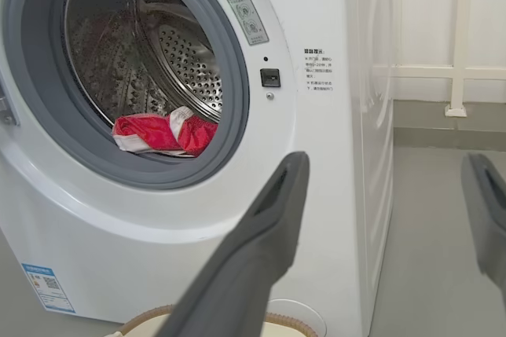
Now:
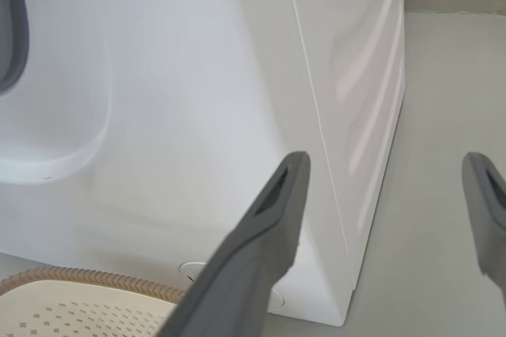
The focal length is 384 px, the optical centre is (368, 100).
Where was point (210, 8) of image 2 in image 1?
[341, 145]
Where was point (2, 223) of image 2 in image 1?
[129, 283]
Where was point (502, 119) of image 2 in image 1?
[465, 224]
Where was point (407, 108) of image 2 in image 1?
[396, 217]
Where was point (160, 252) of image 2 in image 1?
hidden
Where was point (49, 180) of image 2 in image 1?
[202, 238]
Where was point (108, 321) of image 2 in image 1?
out of view
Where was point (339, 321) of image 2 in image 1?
out of view
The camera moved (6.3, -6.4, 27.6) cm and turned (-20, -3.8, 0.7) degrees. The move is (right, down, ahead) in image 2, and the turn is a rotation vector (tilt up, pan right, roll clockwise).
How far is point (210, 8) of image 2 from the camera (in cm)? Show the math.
In image 1: (341, 145)
Lens distortion: small
Corrected for the turn = (341, 145) rotated by (20, 3.8, -0.7) degrees = (366, 9)
Parallax in x = 366 - 210 = 156 px
Pixels from centre = 366 - 368 = -2 px
Depth = (focal length * move right - pixels from centre * move ahead) / parallax = (384 * 6.3 - (-2) * 27.6) / 156 = (2419.2 - (-55.2)) / 156 = 2474.4 / 156 = 15.9 cm
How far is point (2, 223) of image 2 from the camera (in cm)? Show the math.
In image 1: (129, 283)
Lens distortion: too large to triangulate
Estimated depth ~ 39.2 cm
